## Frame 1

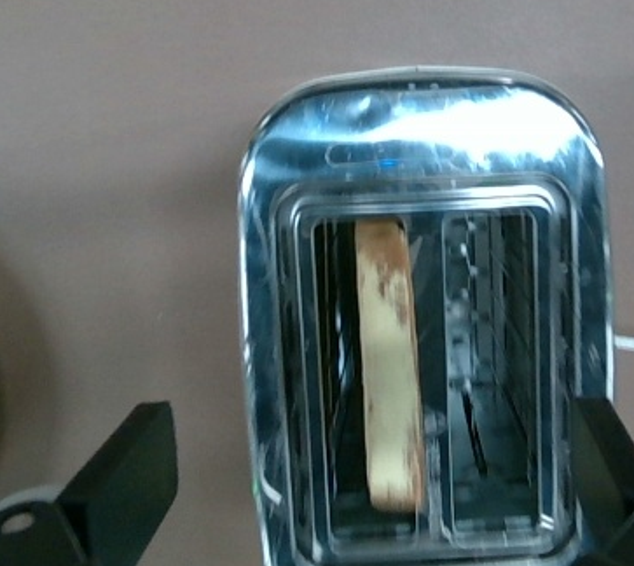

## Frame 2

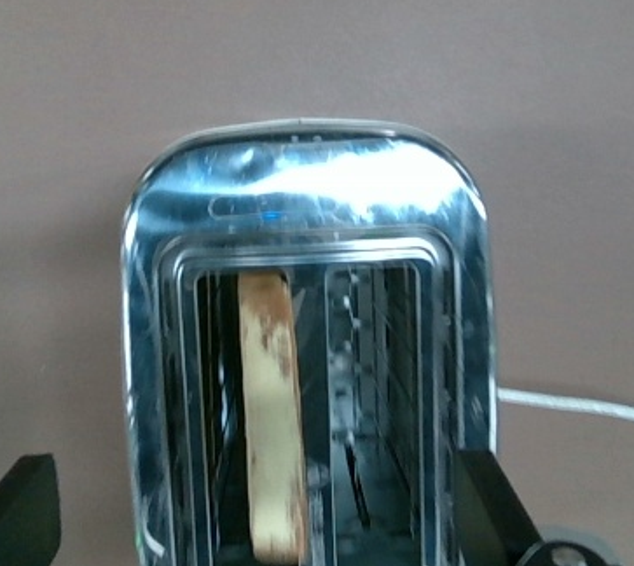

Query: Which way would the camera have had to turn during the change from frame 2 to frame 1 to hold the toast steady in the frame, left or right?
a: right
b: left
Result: a
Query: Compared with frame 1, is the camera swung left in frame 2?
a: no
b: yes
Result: a
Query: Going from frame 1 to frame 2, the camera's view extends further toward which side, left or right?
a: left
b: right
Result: b
